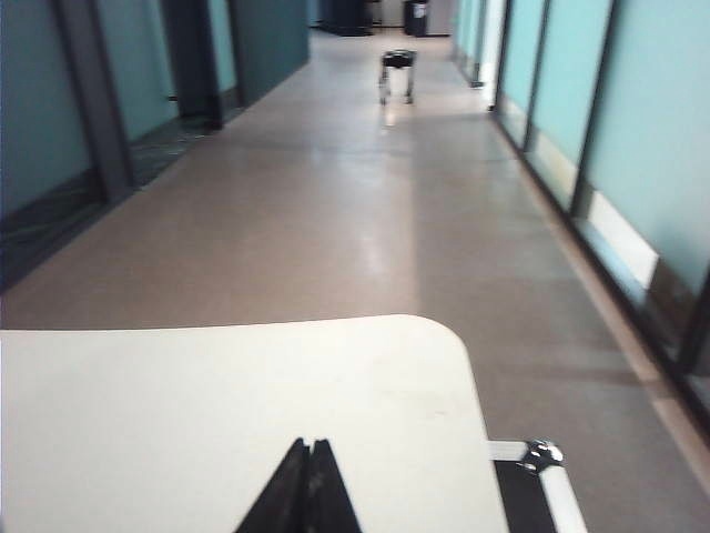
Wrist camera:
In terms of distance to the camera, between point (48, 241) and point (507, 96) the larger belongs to point (507, 96).
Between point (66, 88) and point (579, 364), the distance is 2.28 meters.
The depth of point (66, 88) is 2.18 meters.
